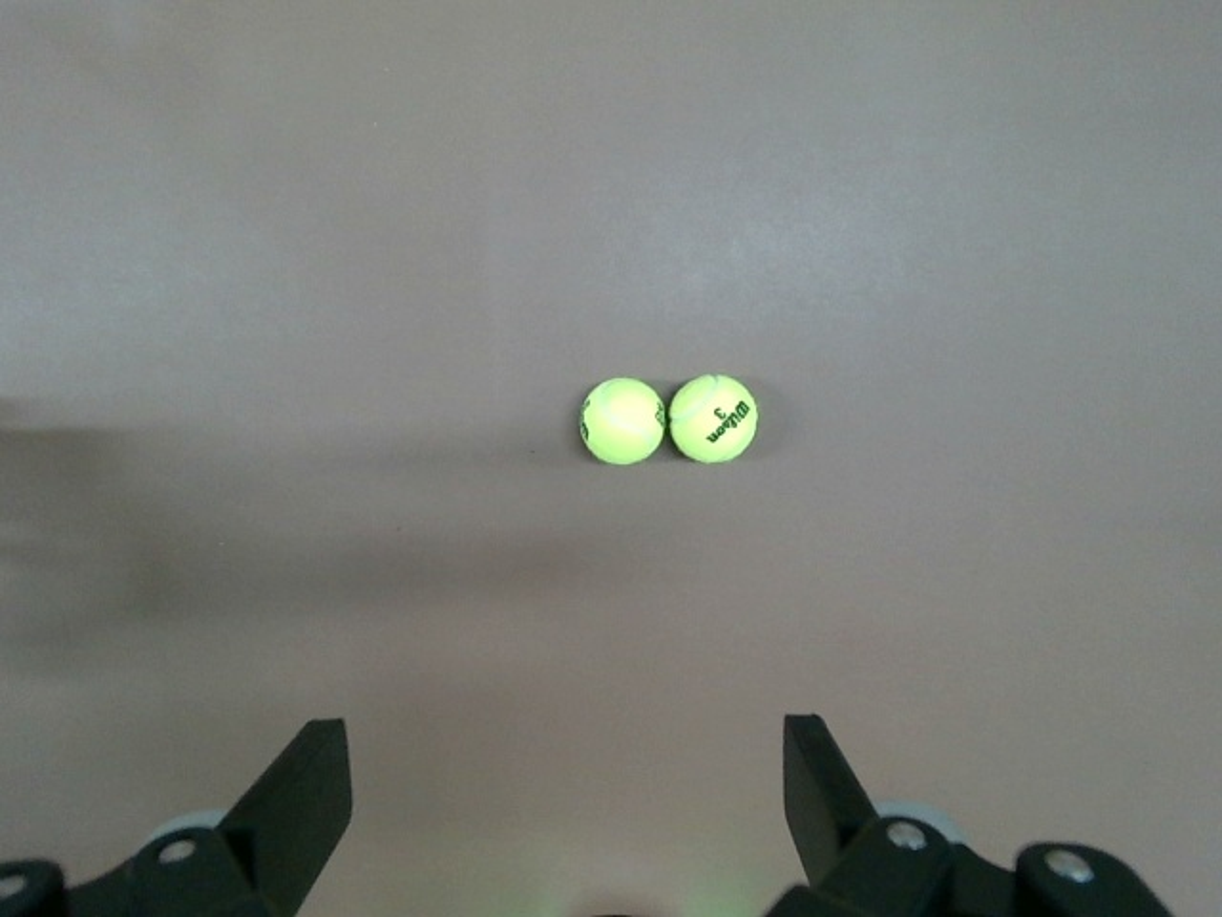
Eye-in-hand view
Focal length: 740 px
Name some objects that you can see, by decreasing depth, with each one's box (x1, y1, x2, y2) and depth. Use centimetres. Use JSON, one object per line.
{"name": "yellow tennis ball", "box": [580, 378, 666, 464], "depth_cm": 55.7}
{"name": "yellow tennis ball", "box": [670, 374, 758, 462], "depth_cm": 55.2}

